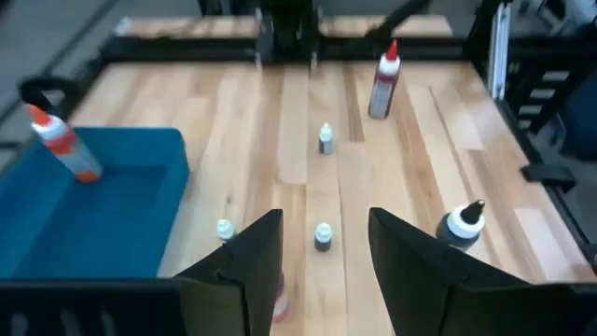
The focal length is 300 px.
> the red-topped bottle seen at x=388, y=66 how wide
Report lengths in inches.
Approximately 1.3 in
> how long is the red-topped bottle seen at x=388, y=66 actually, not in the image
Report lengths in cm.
Approximately 11.9 cm
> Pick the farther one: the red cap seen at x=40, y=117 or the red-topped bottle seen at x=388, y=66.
The red-topped bottle
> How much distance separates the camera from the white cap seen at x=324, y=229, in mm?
Approximately 328 mm
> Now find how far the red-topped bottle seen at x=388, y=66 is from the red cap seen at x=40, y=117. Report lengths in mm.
Approximately 443 mm
